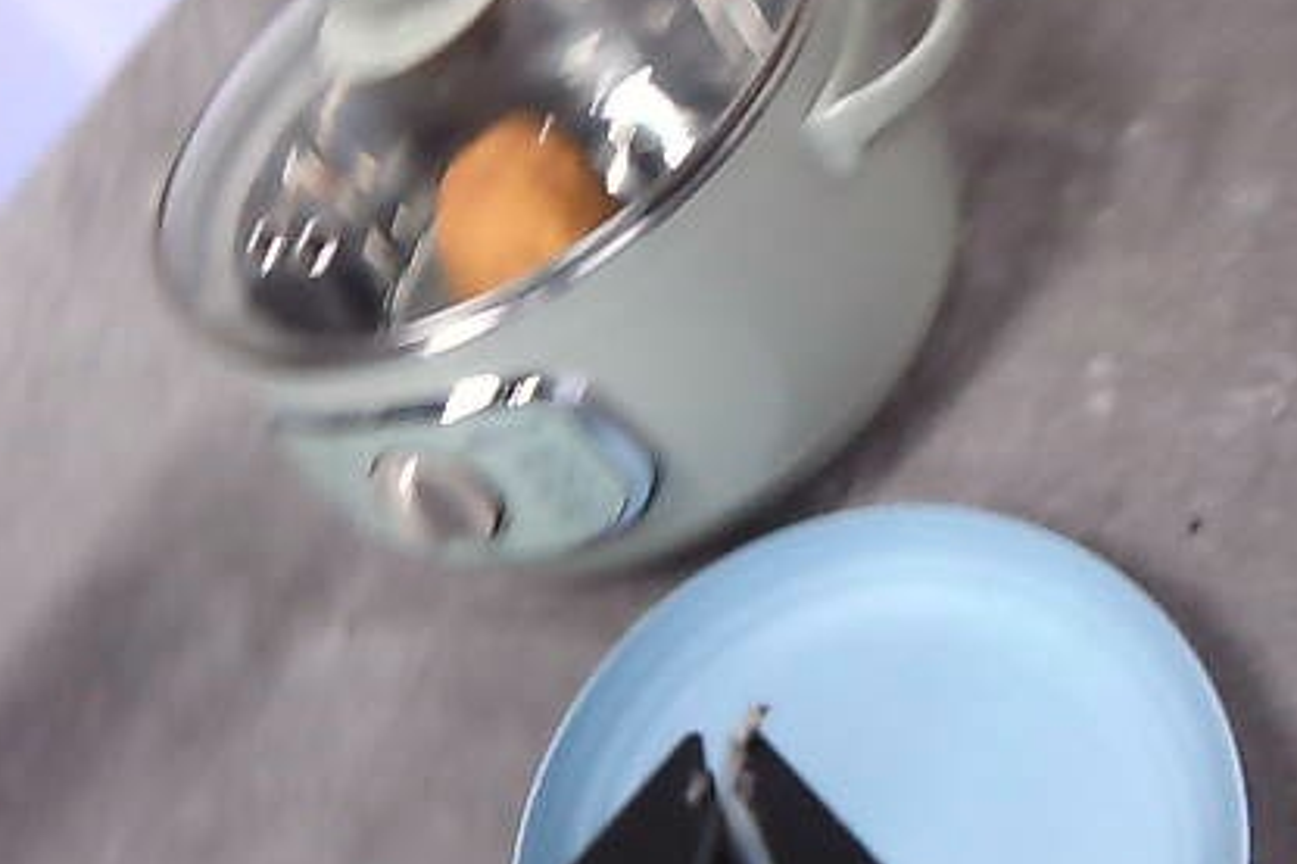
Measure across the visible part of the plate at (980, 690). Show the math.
Actual size ≈ 19.1 cm
Edges: (594, 678), (1246, 822)
Size in the image = √((1246 - 594)² + (822 - 678)²) = 668 px
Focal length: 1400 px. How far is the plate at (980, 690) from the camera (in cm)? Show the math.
Distance = focal length · actual size / size in the image = 1400 · 19.1 / 668 = 40.0 cm
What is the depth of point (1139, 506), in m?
0.409
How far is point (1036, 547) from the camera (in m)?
0.389
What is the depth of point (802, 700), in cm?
41.8
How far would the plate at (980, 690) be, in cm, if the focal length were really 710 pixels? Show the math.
Distance = focal length · actual size / size in the image = 710 · 19.1 / 668 = 20.3 cm
